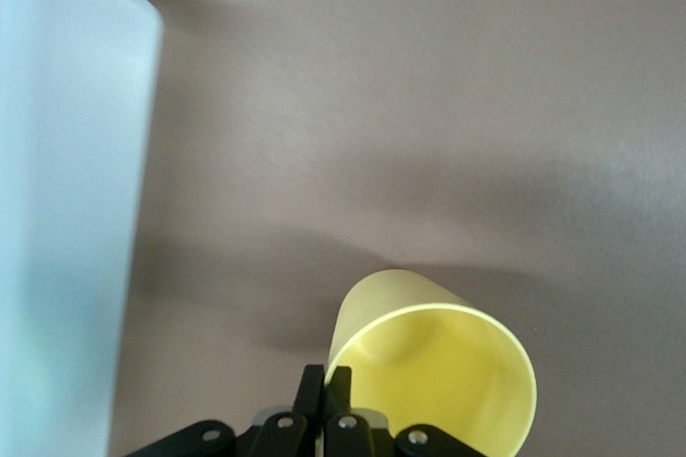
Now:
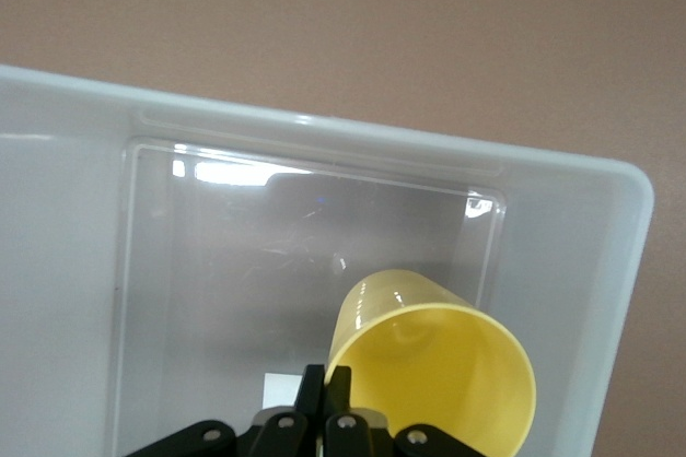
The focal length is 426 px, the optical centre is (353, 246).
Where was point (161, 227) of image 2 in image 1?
out of view
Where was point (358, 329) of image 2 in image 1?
moved
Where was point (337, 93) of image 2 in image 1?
out of view
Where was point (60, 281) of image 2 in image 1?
out of view
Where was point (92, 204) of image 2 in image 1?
out of view
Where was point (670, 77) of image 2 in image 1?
out of view
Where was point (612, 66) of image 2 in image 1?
out of view
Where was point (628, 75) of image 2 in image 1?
out of view
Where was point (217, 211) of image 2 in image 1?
out of view
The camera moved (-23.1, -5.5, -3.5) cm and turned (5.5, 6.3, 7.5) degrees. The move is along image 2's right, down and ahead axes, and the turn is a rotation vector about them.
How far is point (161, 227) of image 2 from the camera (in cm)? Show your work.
In image 1: out of view, so can't triangulate
Depth ≈ 24.5 cm
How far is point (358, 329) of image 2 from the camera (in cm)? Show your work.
In image 1: it moved, so can't triangulate
Depth ≈ 14.5 cm
